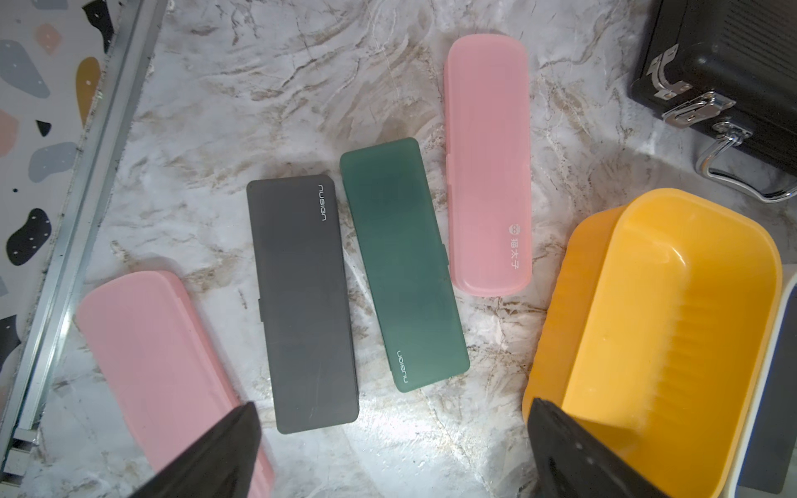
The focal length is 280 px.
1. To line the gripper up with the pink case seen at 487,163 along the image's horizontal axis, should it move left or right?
right
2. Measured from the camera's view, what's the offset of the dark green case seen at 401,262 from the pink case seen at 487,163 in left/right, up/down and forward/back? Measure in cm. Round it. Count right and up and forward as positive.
[-8, -8, -1]
